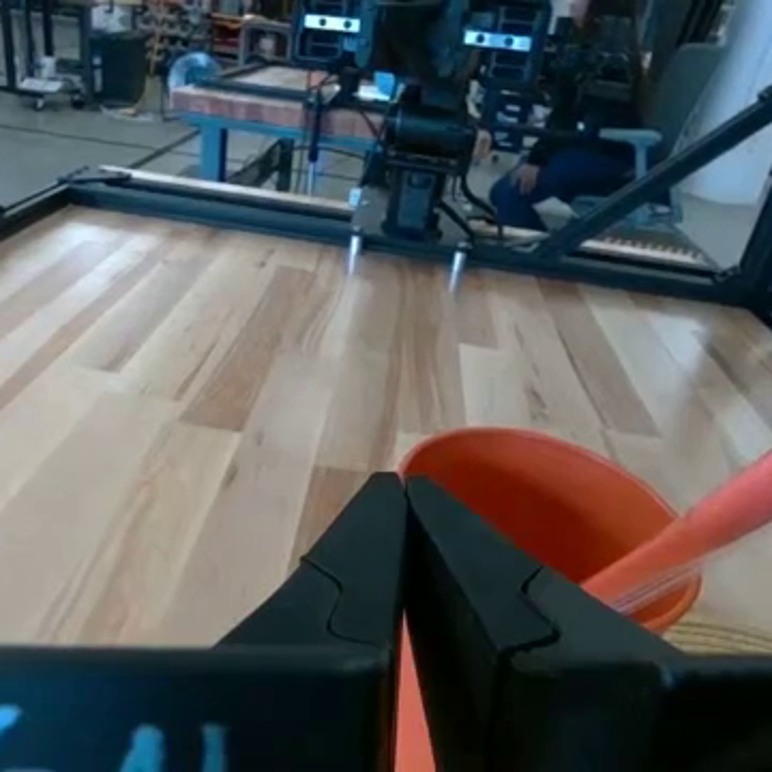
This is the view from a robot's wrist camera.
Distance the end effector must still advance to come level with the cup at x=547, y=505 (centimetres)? 10.8 cm
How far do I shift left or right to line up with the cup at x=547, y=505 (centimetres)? Right: 5.6 cm
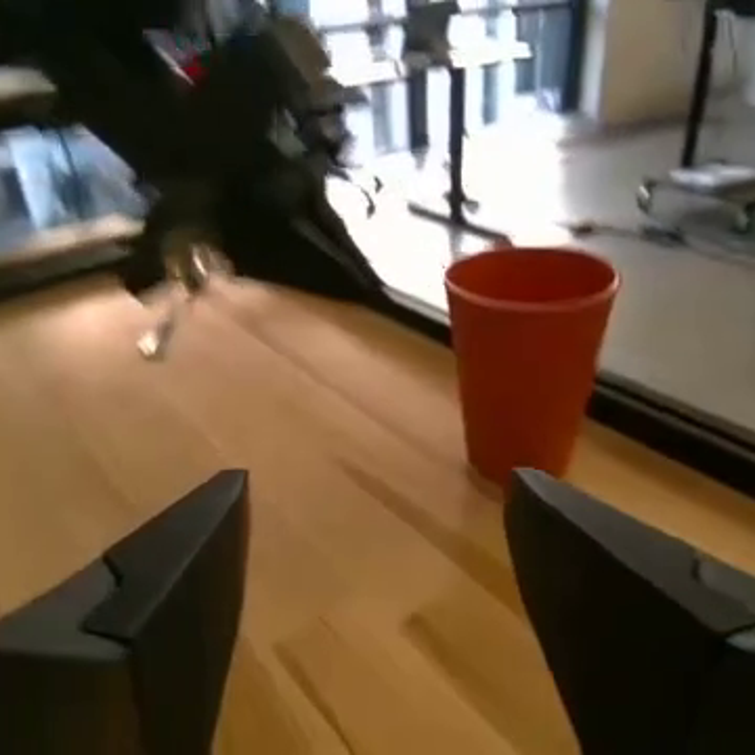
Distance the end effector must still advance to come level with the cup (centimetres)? 19.0 cm
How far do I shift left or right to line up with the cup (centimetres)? Right: 8.0 cm
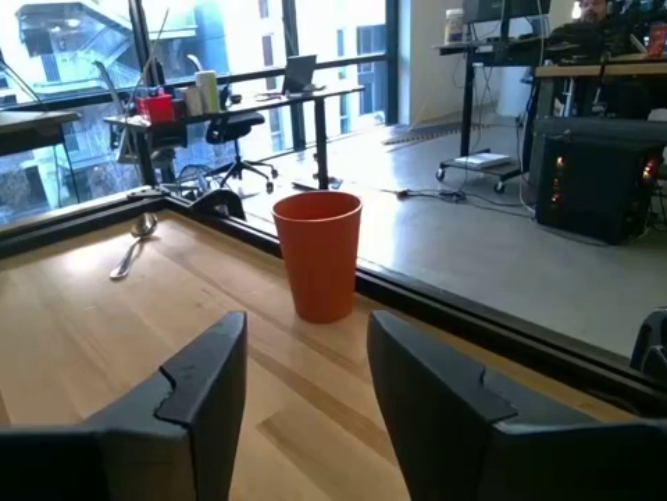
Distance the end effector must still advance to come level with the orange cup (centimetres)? 25.6 cm
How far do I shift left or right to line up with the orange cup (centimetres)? Right: 2.8 cm
